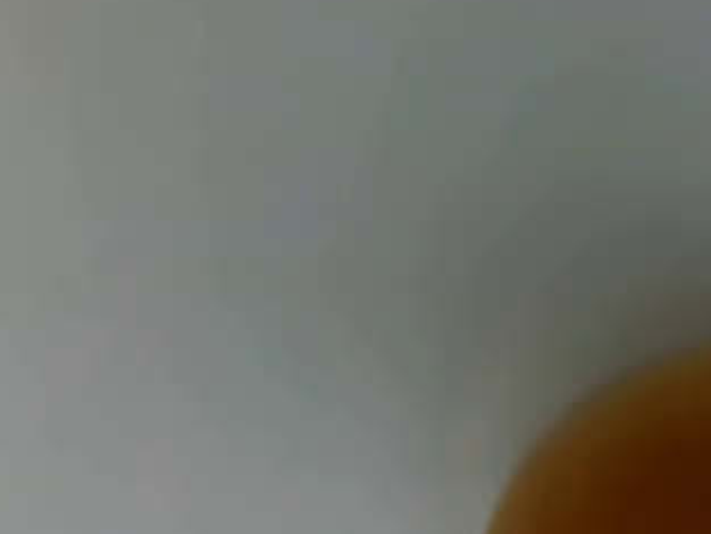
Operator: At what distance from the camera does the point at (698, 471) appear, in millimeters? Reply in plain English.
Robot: In this image, the depth of the point at (698, 471) is roughly 151 millimeters.
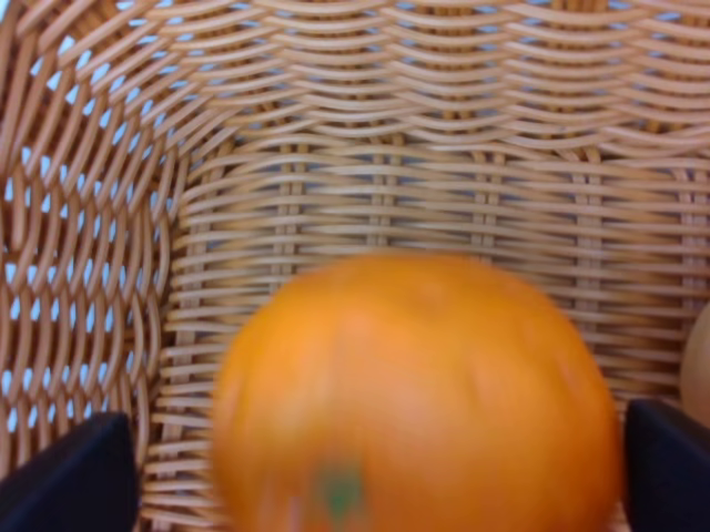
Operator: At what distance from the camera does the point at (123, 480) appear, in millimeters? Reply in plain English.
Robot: In this image, the depth of the point at (123, 480) is roughly 115 millimeters.
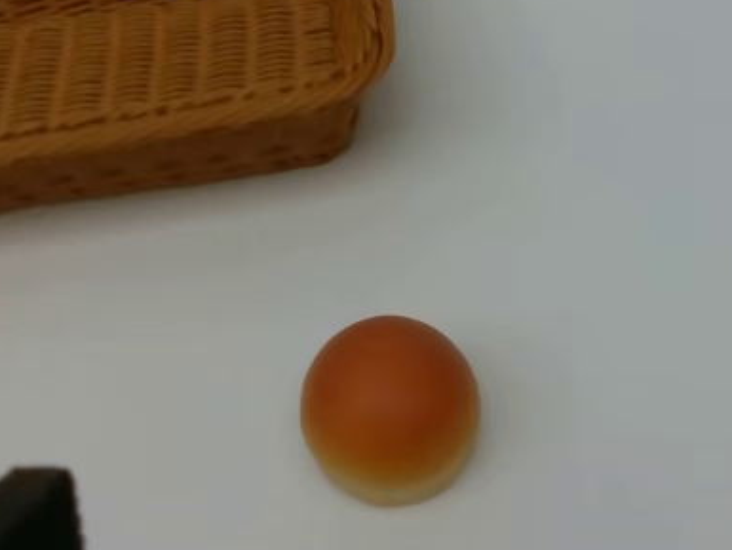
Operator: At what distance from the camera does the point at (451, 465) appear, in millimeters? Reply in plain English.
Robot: In this image, the depth of the point at (451, 465) is roughly 419 millimeters.
